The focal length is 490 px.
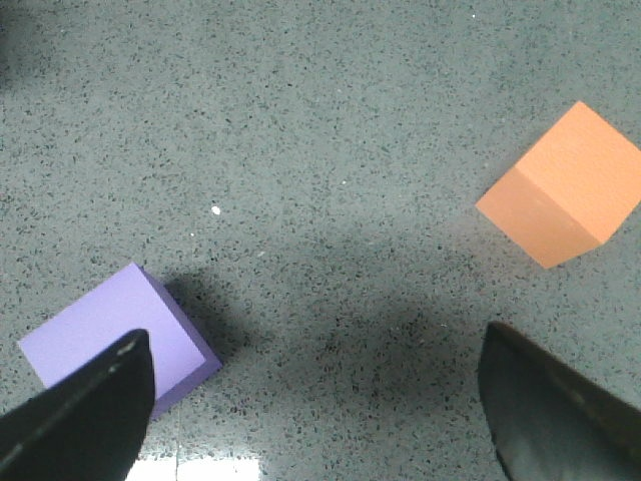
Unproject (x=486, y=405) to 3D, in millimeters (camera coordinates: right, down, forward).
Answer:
(39, 40, 114)

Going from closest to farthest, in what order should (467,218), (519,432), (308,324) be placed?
(519,432) → (308,324) → (467,218)

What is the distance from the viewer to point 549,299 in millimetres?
308

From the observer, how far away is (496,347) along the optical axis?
107 mm

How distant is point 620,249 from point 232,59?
11.27 inches

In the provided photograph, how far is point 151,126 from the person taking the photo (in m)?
0.324

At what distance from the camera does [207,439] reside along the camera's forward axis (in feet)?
0.892

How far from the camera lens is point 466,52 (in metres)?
0.358

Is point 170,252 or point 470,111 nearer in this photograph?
point 170,252

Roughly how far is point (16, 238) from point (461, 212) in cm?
27.4

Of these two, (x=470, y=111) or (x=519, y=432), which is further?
(x=470, y=111)

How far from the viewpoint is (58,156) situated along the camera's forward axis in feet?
1.029

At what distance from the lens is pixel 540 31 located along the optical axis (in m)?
0.368

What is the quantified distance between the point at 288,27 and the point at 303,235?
155 millimetres

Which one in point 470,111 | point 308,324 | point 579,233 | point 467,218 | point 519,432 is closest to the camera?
point 519,432

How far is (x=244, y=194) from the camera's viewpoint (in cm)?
31.4

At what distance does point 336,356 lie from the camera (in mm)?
289

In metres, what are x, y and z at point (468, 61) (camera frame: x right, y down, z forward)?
(0.108, -0.120, 0.356)

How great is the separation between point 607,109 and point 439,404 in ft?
0.782

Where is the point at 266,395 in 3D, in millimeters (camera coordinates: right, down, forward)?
(-29, 94, 280)

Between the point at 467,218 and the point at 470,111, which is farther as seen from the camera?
the point at 470,111

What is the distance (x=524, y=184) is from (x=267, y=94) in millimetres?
175

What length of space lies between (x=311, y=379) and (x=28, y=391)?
6.13 inches
